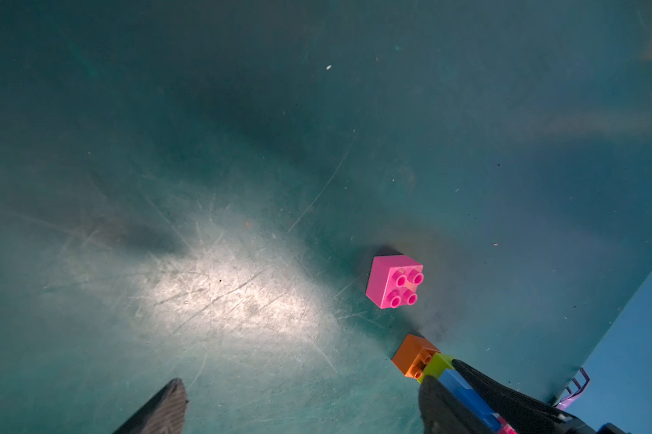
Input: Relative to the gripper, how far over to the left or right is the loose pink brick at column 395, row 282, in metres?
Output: 0.065 m to the right
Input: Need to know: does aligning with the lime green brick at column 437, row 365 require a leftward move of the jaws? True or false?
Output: false
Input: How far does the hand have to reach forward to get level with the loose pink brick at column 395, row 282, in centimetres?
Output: 7.9 cm
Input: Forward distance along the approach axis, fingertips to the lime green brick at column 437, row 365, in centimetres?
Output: 8.4 cm
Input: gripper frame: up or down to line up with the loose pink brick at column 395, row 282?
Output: down
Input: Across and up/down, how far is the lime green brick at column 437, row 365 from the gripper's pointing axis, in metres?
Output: 0.119 m to the right / 0.109 m down
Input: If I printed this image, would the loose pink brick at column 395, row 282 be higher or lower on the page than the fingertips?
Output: higher
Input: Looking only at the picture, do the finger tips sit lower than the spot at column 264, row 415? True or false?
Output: false
